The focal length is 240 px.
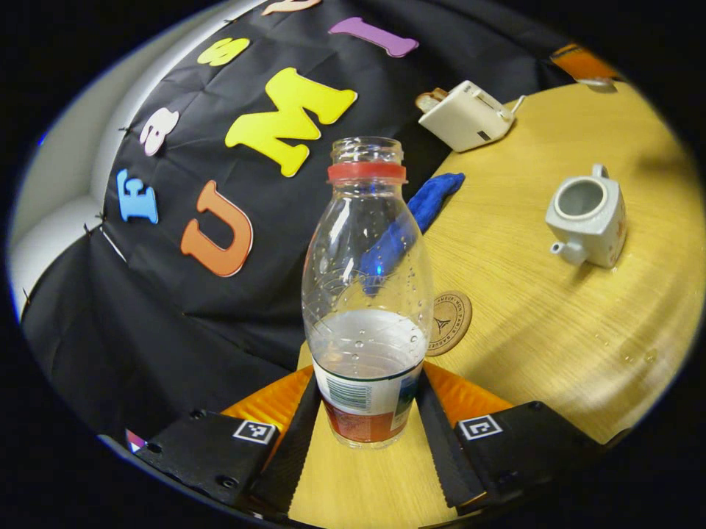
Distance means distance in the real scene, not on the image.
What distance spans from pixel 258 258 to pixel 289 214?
0.179m

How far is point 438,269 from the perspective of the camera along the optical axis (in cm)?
34.3

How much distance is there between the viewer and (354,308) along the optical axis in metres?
0.085

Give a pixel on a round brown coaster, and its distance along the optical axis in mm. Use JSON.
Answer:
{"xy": [448, 323], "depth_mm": 245}

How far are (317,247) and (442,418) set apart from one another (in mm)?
94

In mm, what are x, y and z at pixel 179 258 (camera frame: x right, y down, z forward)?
(-623, -30, 673)

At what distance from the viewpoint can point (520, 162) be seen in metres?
0.291

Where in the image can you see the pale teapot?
(584, 213)

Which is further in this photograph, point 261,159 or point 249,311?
point 249,311

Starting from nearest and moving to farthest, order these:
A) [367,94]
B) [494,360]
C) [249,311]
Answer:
[494,360] < [367,94] < [249,311]

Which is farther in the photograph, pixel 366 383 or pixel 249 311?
pixel 249 311

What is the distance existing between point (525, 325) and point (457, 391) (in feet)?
0.407

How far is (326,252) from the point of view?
0.289 feet

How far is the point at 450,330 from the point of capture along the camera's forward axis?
0.235 meters

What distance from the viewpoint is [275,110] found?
51.0 centimetres

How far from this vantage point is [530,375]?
12.5 centimetres

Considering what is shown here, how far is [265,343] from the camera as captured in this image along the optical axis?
778 millimetres

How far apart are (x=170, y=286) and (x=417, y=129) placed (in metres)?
1.023

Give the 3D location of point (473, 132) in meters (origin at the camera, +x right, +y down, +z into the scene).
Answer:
(0.250, -0.325, 0.380)
